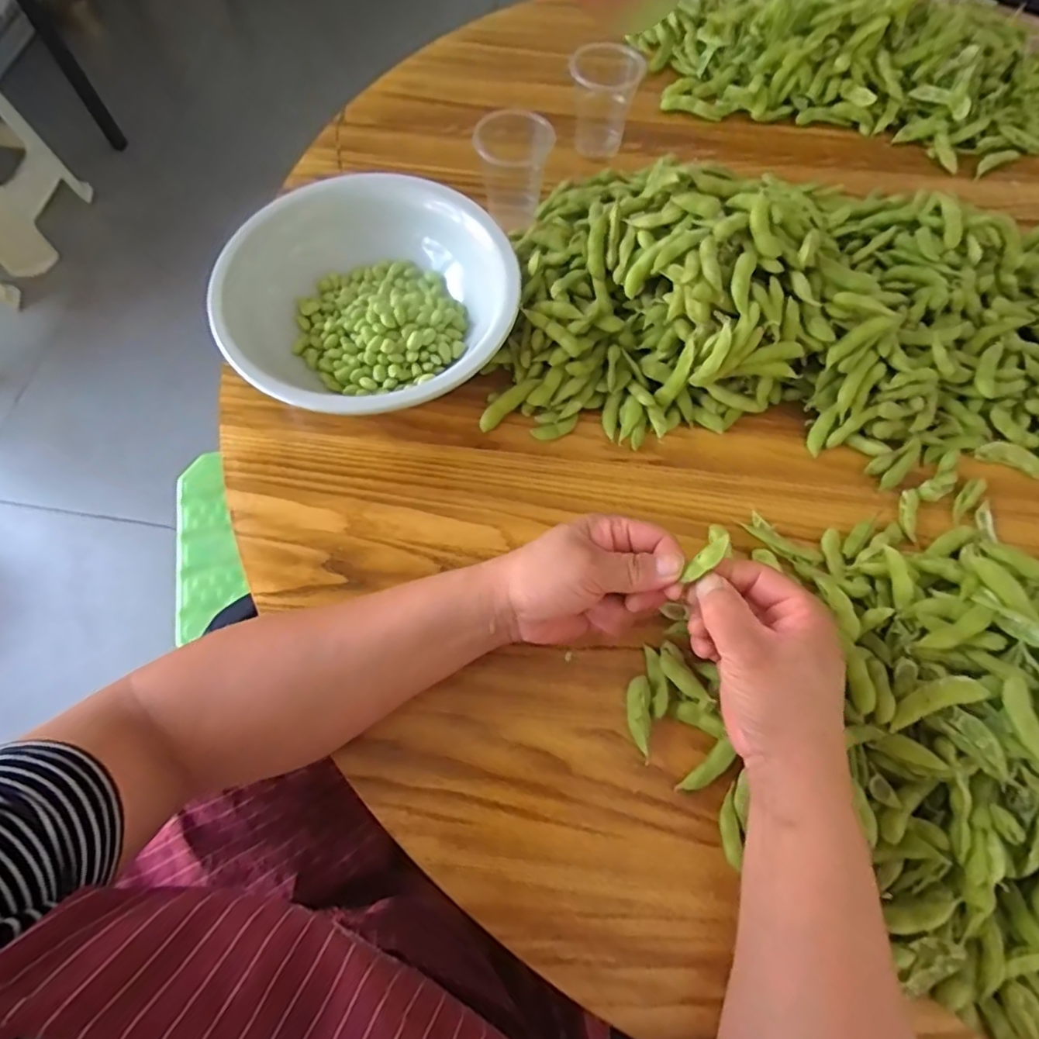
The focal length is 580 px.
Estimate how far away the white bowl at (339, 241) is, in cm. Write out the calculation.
Opposite edges: (207, 294), (520, 294)
Actual size ≈ 23.8 cm
Size in pixels = 520 - 207 = 313 px
Depth = focal length * actual size / size in pixels = 580 * 23.8 / 313 = 44.1 cm
